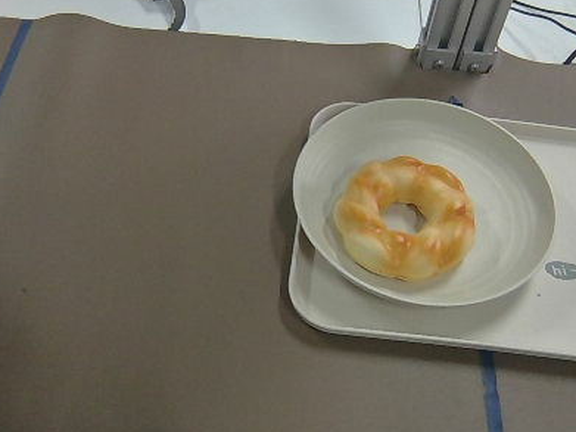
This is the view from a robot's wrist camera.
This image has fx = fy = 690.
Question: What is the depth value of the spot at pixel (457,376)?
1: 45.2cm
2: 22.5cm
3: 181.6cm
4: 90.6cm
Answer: 1

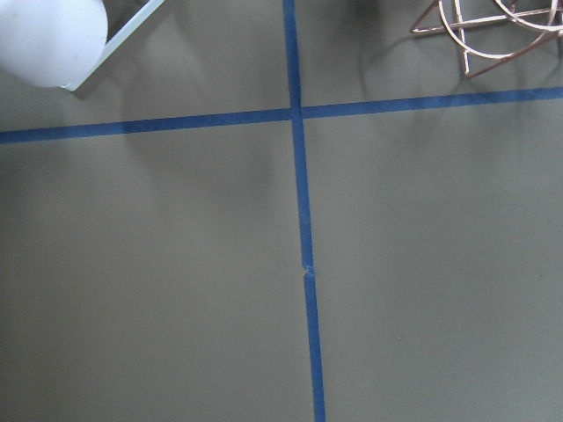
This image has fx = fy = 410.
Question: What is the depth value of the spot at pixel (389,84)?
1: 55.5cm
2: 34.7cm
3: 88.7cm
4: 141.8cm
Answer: 2

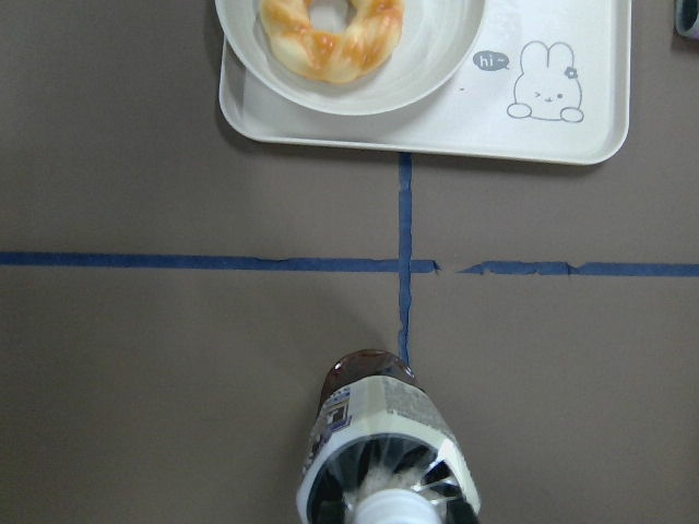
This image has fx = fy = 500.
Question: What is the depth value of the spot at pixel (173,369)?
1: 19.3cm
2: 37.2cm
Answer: 2

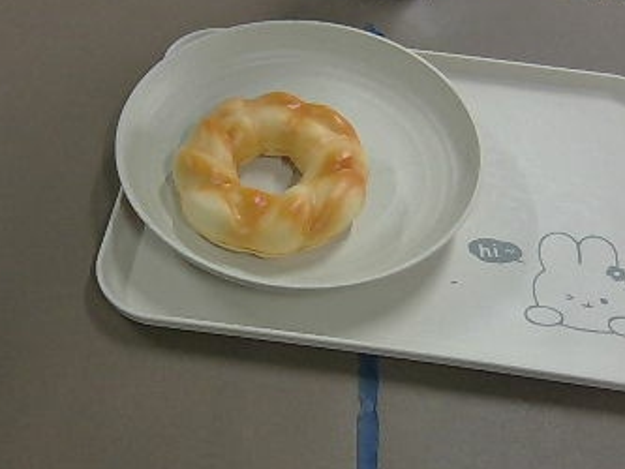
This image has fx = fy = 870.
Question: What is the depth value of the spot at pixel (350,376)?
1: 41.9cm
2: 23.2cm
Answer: 1

